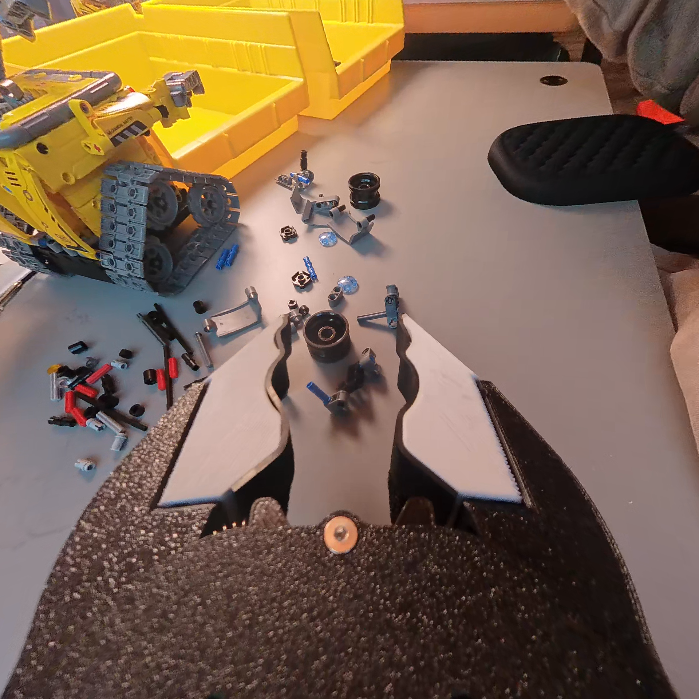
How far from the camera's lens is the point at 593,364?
0.185m

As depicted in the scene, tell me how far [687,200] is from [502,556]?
432mm

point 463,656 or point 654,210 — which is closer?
point 463,656

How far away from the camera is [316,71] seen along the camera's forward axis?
35.5 cm

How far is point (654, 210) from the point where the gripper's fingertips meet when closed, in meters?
0.336

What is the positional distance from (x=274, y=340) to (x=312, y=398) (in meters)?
0.081

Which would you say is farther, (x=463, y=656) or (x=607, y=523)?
(x=607, y=523)

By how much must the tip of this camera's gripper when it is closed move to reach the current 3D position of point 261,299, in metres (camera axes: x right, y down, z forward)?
(-0.071, -0.025, 0.083)

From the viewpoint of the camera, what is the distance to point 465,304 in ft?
0.715

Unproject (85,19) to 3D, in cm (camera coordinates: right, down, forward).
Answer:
(-33.3, -41.5, 36.9)

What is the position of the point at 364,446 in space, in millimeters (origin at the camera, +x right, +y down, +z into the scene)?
(9, 56, 169)

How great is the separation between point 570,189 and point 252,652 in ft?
1.162

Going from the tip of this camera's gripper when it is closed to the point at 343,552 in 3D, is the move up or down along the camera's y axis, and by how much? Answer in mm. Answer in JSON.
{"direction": "down", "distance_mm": 50}

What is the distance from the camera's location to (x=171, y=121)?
226 mm

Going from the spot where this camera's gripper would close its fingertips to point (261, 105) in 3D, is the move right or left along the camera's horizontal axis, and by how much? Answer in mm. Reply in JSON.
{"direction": "left", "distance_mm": 94}

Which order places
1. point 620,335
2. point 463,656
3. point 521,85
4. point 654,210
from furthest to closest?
point 521,85 → point 654,210 → point 620,335 → point 463,656

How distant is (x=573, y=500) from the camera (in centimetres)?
6.2

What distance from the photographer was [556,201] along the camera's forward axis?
0.267 metres

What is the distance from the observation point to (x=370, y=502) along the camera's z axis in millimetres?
154

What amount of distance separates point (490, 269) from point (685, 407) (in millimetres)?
142

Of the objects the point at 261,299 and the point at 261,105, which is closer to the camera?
the point at 261,299

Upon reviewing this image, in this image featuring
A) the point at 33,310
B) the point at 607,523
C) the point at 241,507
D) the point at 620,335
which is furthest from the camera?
the point at 33,310

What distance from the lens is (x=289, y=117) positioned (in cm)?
34.6

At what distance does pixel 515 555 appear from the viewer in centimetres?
5.3

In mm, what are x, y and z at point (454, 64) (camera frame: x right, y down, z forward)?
(171, -463, 477)

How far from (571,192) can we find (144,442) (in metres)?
0.352

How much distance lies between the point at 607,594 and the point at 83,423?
0.249 meters
